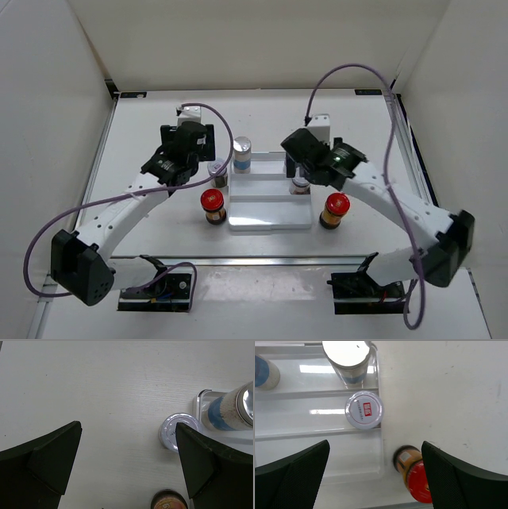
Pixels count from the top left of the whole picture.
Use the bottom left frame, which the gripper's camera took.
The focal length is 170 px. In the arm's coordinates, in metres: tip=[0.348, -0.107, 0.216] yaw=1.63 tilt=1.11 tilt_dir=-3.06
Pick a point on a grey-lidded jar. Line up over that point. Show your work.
Grey-lidded jar: at (170, 427)
Going straight down, the gripper lands at: (137, 436)
Offset right in the picture ~ 0.054 m
Offset up in the picture ~ 0.008 m
Picture right, in the arm's axes = (cos(yaw), sin(yaw)) = (cos(1.63), sin(1.63)) = (-0.059, 0.998)
Picture up, in the arm's axes = (-sin(yaw), cos(yaw)) = (-0.998, -0.059)
Move = offset right * picture right + offset up * picture up = 0.054 * (-0.059, 0.998) + 0.008 * (-0.998, -0.059) = (-0.011, 0.053) m
Goal = tip + move = (0.348, -0.107) + (-0.011, 0.053) = (0.337, -0.054) m
Length of the move = sqrt((-0.011)**2 + 0.053**2) = 0.054 m
Lined up before moving (within 0.02 m)? 0.054 >= 0.02, so no
